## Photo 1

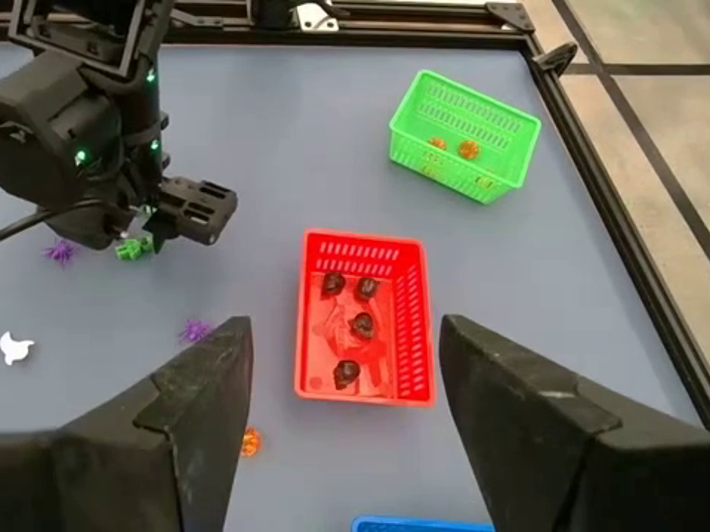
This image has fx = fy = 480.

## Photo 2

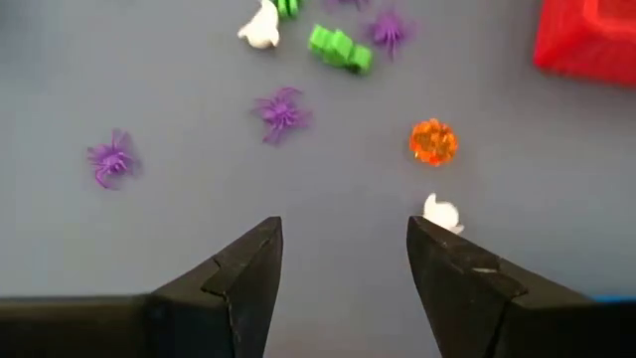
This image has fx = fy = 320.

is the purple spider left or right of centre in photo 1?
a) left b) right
a

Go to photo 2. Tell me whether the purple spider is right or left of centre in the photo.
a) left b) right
a

